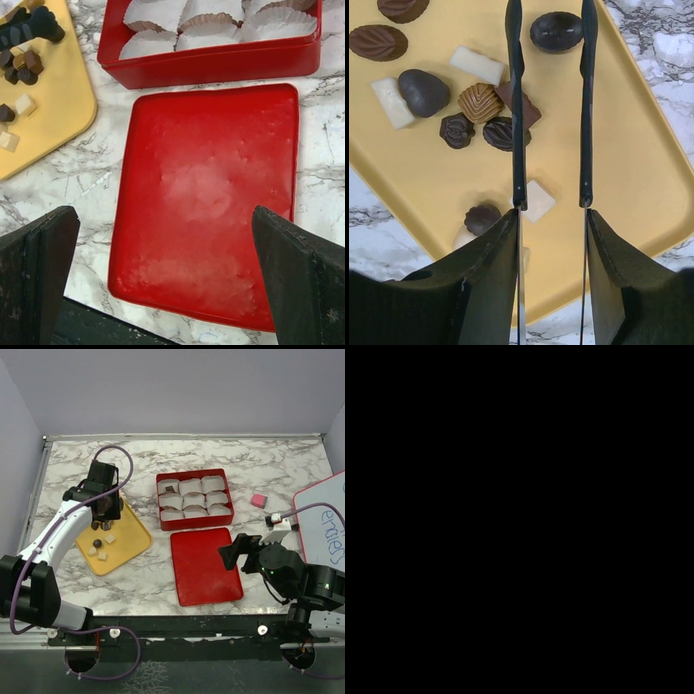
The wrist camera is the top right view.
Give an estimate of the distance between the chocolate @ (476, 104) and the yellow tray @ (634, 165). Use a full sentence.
The yellow tray @ (634, 165) lies at a distance from the chocolate @ (476, 104) of about 13.0 cm.

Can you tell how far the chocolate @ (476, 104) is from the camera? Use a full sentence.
The chocolate @ (476, 104) appears at a camera distance of 22.7 cm.

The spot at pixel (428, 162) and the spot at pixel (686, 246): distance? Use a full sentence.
The real-world distance between the spot at pixel (428, 162) and the spot at pixel (686, 246) is approximately 23.2 cm.

